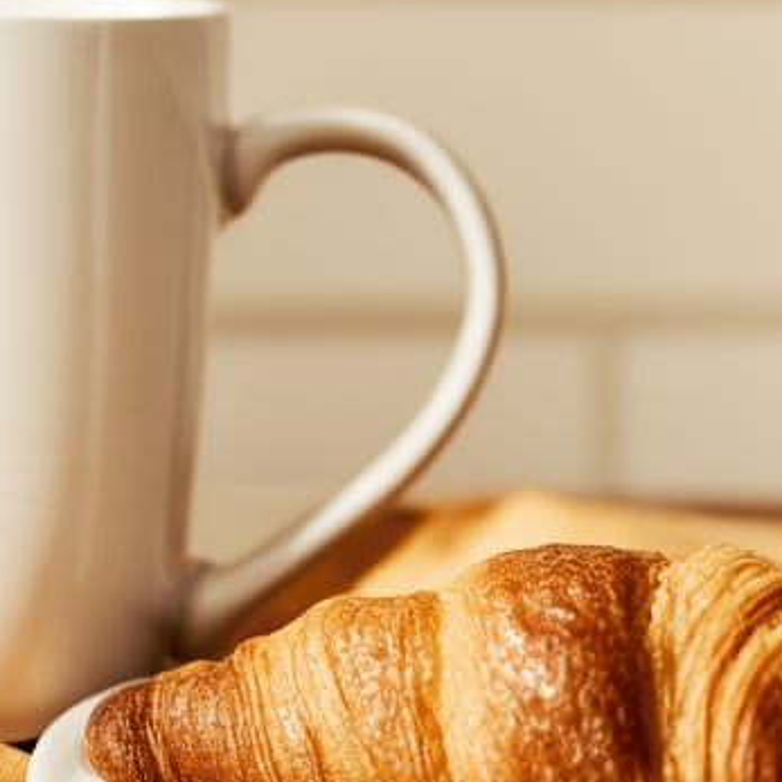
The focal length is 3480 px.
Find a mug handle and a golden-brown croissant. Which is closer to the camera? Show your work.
Mug handle: at (442, 402), depth ≈ 55.1 cm
Golden-brown croissant: at (605, 733), depth ≈ 43.2 cm
Depths: 43.2 < 55.1
Closer to the camera: golden-brown croissant
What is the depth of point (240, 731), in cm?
45.0
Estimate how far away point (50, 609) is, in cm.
52.5
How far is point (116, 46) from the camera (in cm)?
51.2
